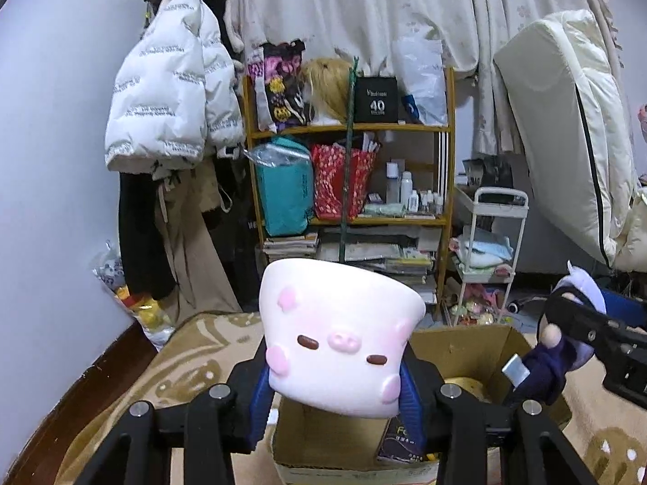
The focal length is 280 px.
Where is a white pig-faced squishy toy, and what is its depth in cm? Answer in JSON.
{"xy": [337, 324], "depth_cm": 9.3}
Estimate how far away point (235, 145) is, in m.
0.803
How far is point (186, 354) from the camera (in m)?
0.413
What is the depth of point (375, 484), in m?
0.158
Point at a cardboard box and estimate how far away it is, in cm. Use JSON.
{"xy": [324, 454], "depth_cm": 24.6}
